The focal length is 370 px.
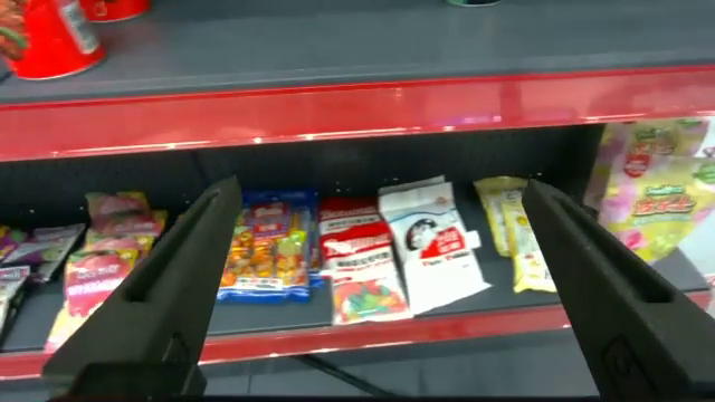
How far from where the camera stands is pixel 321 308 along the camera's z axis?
0.592 m

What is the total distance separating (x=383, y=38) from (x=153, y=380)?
0.325 m

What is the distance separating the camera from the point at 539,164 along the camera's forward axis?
75.9 centimetres

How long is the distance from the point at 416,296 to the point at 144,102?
0.471 meters

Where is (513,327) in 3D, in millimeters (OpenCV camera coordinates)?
(267, 199, 618)

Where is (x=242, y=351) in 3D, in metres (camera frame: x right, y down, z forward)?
(-0.177, 0.223, 0.579)

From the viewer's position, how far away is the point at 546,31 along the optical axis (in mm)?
323

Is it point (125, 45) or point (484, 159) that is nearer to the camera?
point (125, 45)

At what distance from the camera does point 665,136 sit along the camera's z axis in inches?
25.51

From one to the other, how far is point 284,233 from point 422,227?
9.65 inches

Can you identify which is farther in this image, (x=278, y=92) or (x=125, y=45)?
(x=125, y=45)

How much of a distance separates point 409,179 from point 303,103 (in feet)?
1.683

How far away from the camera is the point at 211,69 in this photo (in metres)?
0.289

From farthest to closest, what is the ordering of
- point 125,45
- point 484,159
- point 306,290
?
1. point 484,159
2. point 306,290
3. point 125,45

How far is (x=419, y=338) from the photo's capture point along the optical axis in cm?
60.7

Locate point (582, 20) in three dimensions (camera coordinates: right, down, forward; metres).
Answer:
(0.212, -0.177, 0.338)

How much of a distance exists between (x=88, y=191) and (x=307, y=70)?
65.8 cm

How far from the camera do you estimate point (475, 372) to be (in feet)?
3.006

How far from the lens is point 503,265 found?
2.120 feet

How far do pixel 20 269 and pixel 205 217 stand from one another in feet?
2.469

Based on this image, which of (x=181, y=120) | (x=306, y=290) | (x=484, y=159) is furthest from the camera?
(x=484, y=159)

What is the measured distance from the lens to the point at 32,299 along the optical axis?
61.1 cm

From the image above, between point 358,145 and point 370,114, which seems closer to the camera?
point 370,114
